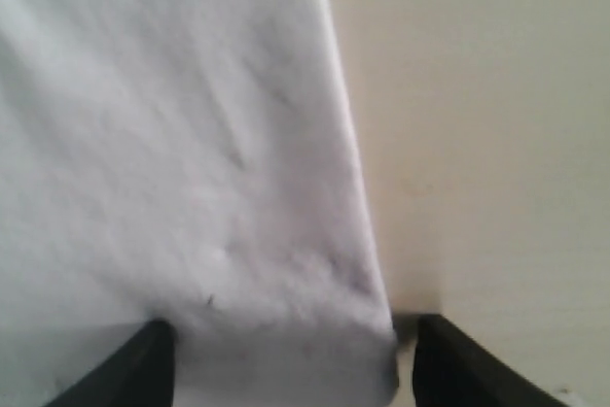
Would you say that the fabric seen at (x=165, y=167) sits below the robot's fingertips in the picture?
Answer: No.
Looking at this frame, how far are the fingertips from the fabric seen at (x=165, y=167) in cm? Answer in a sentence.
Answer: The straight-line distance between the gripper tips and the fabric is 5.6 cm.
